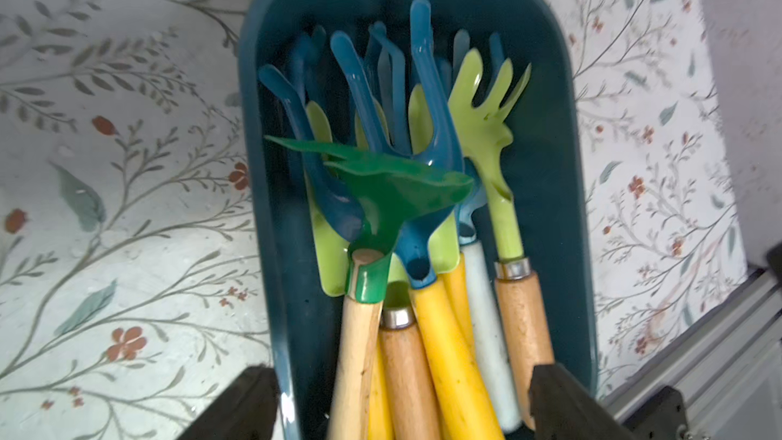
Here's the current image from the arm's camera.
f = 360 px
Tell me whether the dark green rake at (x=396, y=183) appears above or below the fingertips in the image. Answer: above
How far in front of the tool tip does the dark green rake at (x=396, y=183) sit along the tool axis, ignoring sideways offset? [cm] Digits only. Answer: 6.8
